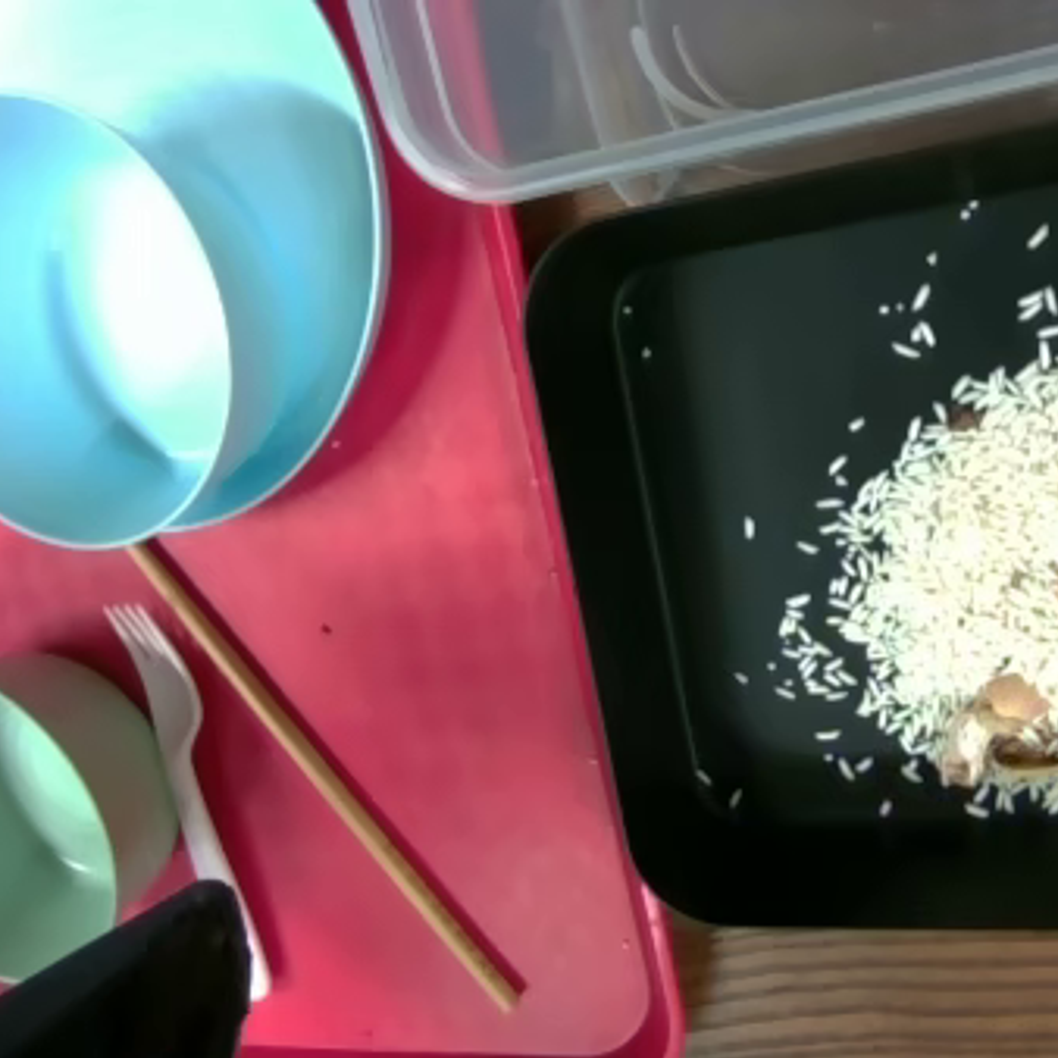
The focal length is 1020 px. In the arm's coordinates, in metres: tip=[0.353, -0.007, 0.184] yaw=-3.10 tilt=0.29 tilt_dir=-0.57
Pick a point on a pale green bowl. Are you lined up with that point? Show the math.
Pale green bowl: pixel (7, 818)
Going straight down, the gripper lands at: (837, 510)
Error right in the picture ≈ -0.310 m
Error up in the picture ≈ -0.139 m
Picture right, in the arm's axes = (cos(yaw), sin(yaw)) = (cos(-3.10), sin(-3.10)) = (-0.999, -0.042)
Picture up, in the arm's axes = (-sin(yaw), cos(yaw)) = (0.042, -0.999)
Move = error right · picture right + error up · picture up = -0.310 · (-0.999, -0.042) + (-0.139) · (0.042, -0.999) = (0.304, 0.152) m
Target = tip + move = (0.353, -0.007) + (0.304, 0.152) = (0.657, 0.145) m
Distance to move = √(0.304² + 0.152²) = 0.340 m
Lined up (within 0.02 m)? 0.340 ≥ 0.02, so no
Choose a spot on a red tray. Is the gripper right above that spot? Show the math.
Red tray: pixel (383, 583)
Going straight down, the gripper lands at: (837, 510)
Error right in the picture ≈ -0.140 m
Error up in the picture ≈ -0.032 m
Picture right, in the arm's axes = (cos(yaw), sin(yaw)) = (cos(-3.10), sin(-3.10)) = (-0.999, -0.042)
Picture up, in the arm's axes = (-sin(yaw), cos(yaw)) = (0.042, -0.999)
Move = error right · picture right + error up · picture up = -0.140 · (-0.999, -0.042) + (-0.032) · (0.042, -0.999) = (0.139, 0.038) m
Target = tip + move = (0.353, -0.007) + (0.139, 0.038) = (0.492, 0.031) m
Distance to move = √(0.139² + 0.038²) = 0.144 m
Lined up (within 0.02 m)? 0.144 ≥ 0.02, so no
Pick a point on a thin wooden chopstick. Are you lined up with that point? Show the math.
Thin wooden chopstick: pixel (195, 621)
Going straight down, the gripper lands at: (837, 510)
Error right in the picture ≈ -0.209 m
Error up in the picture ≈ -0.049 m
Picture right, in the arm's axes = (cos(yaw), sin(yaw)) = (cos(-3.10), sin(-3.10)) = (-0.999, -0.042)
Picture up, in the arm's axes = (-sin(yaw), cos(yaw)) = (0.042, -0.999)
Move = error right · picture right + error up · picture up = -0.209 · (-0.999, -0.042) + (-0.049) · (0.042, -0.999) = (0.207, 0.058) m
Target = tip + move = (0.353, -0.007) + (0.207, 0.058) = (0.560, 0.051) m
Distance to move = √(0.207² + 0.058²) = 0.215 m
Lined up (within 0.02 m)? 0.215 ≥ 0.02, so no
